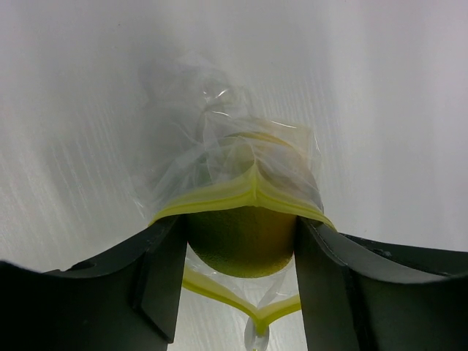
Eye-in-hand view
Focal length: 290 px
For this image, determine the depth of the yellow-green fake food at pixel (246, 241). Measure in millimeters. ~120mm.
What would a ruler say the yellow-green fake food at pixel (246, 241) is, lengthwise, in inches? ~1.9in.
